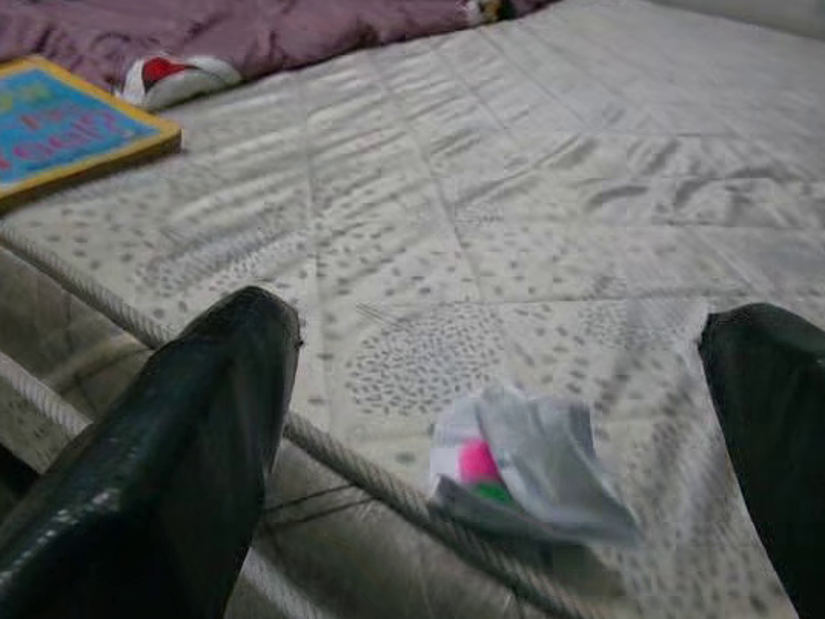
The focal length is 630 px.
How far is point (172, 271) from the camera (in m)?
0.377
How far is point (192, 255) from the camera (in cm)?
39.2
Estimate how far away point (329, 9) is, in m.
0.809
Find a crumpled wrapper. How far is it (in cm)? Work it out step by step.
Pixel: (530, 464)
Opposite edges: (524, 537), (550, 398)
Span in pixels = sqrt((550 - 524)^2 + (537 - 398)^2) = 141 px
Actual span: about 5.5 cm
Depth = focal length * actual span / span in pixels = 630 * 5.5 / 141 = 24.6 cm
